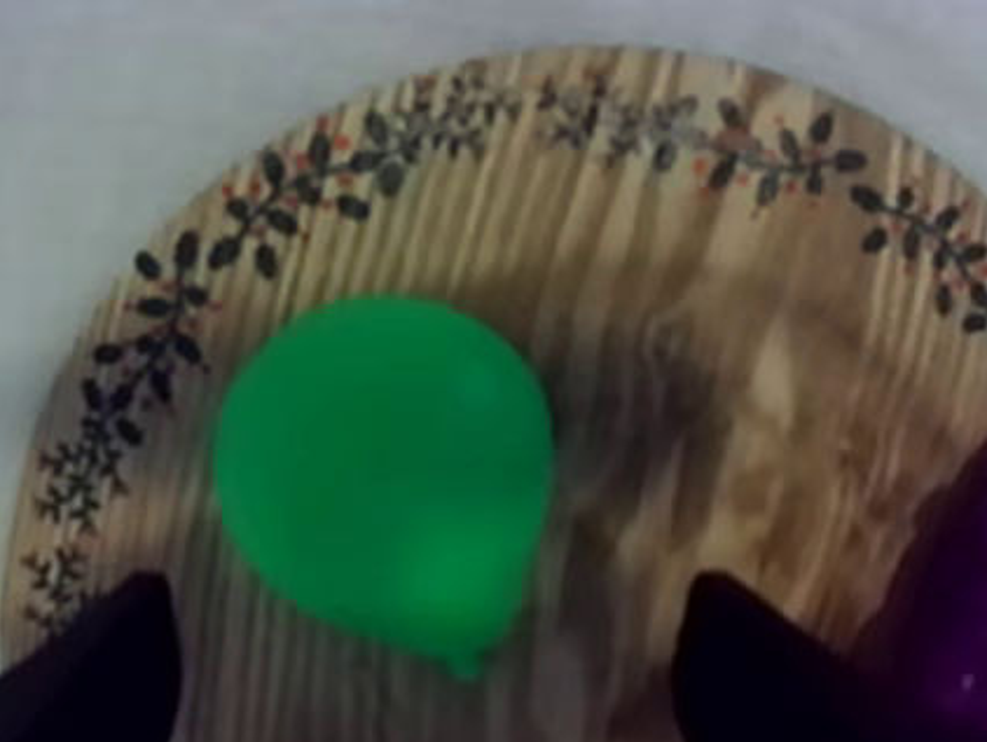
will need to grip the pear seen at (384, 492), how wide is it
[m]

Roughly 0.067 m.

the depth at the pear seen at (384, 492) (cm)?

Close to 16.5 cm.

